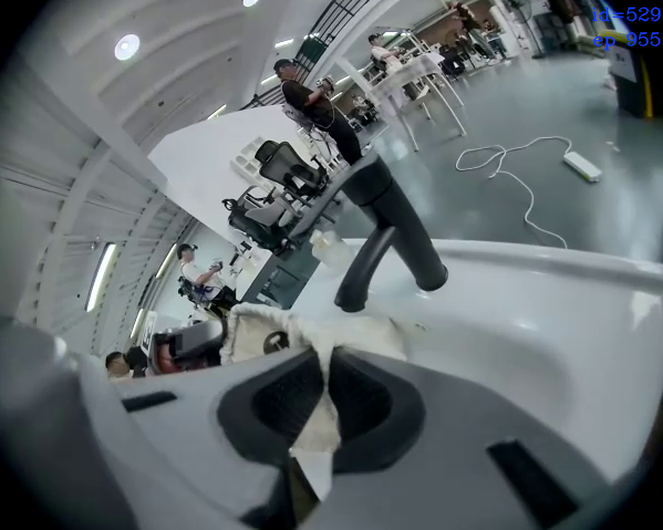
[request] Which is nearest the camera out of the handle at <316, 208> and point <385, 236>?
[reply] The handle at <316, 208>.
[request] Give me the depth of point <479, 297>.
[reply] 15.4 cm.
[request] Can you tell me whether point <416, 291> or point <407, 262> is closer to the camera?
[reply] Point <407, 262>.
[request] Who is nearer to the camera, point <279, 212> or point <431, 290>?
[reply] Point <431, 290>.
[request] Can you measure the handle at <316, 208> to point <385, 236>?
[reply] 6.6 cm.
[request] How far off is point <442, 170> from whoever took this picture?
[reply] 99.8 cm.
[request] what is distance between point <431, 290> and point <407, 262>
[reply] 6.4 cm.
